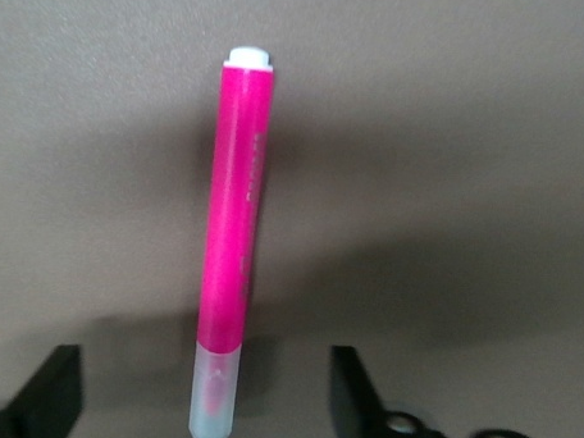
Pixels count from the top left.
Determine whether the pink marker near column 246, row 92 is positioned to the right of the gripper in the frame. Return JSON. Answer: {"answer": true}
